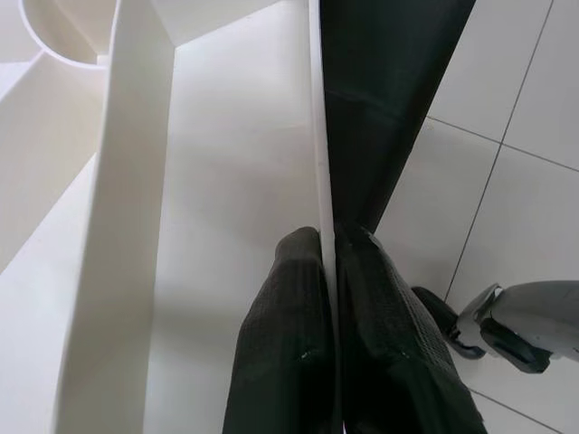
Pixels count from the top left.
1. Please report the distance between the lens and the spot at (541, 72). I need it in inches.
34.1 inches.
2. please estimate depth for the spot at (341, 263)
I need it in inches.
2.9 inches.
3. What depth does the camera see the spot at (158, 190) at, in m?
0.163 meters.
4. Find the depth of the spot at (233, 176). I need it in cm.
16.2 centimeters.
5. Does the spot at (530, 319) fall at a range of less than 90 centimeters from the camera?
Yes.
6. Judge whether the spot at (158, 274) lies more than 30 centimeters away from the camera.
No.
